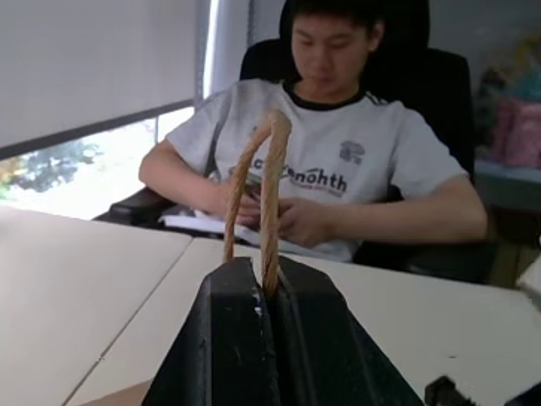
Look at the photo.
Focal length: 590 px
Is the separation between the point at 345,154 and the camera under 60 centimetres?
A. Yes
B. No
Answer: B. No
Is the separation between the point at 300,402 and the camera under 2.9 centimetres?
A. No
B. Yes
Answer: A. No
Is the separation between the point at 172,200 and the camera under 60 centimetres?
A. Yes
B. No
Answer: B. No
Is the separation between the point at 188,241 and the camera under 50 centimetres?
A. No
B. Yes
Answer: A. No
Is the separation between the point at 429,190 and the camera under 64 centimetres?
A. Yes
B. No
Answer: B. No
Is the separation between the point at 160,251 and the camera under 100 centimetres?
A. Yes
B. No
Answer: A. Yes
